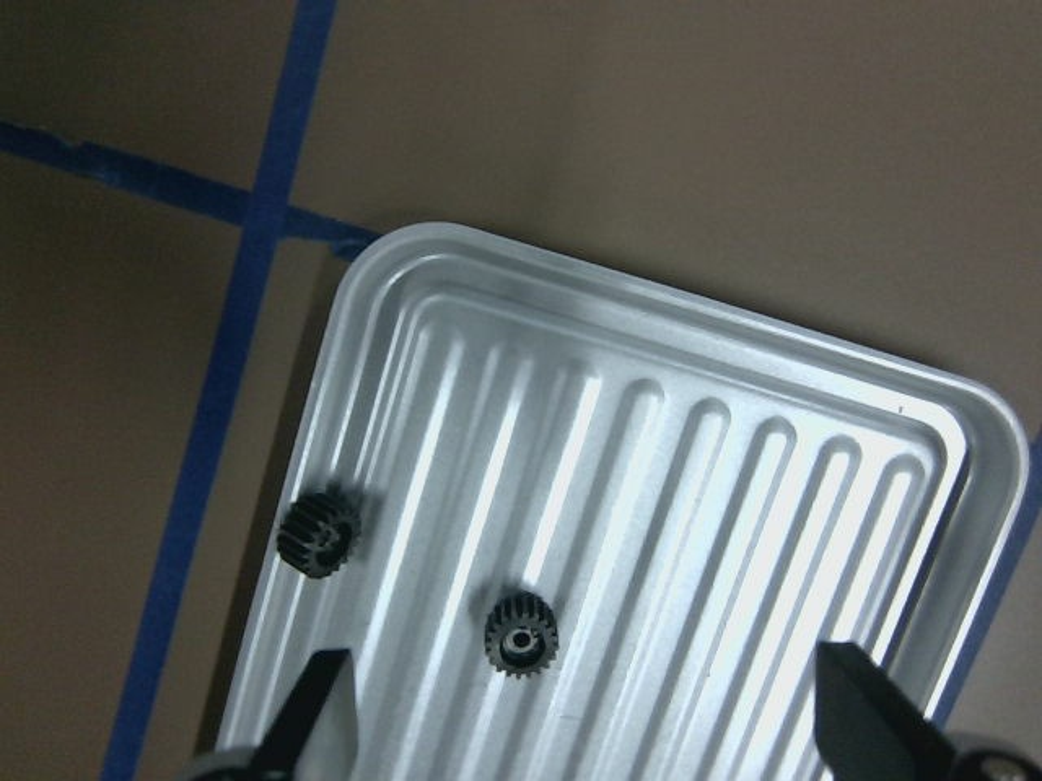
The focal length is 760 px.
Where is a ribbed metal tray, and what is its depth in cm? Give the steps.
Position in the image: (725, 487)
Edges: (288, 472), (955, 654)
Span in pixels = √((955 - 288)² + (654 - 472)²) = 691 px
Physical span ≈ 20.5 cm
Depth = focal length × physical span / span in pixels = 760 × 20.5 / 691 = 22.5 cm
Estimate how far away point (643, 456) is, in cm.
22.3
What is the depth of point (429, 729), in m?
0.235
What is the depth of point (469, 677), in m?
0.232
